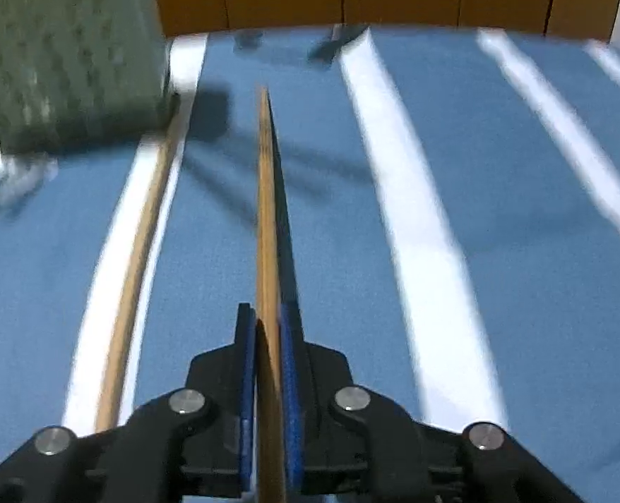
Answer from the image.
distance from camera to the surface at 265,62?
Answer: 29.5 centimetres.
distance from camera to the surface at 51,439?
Answer: 6.0 centimetres.
distance from camera to the surface at 491,226?
Answer: 19.6 centimetres.
distance from camera to the surface at 361,88?
Answer: 27.0 centimetres.
distance from camera to the surface at 199,415?
Answer: 7.4 centimetres.
distance from camera to the surface at 493,420?
Answer: 13.9 centimetres.
Depth reading at the surface at 164,99?
Answer: 23.2 centimetres.
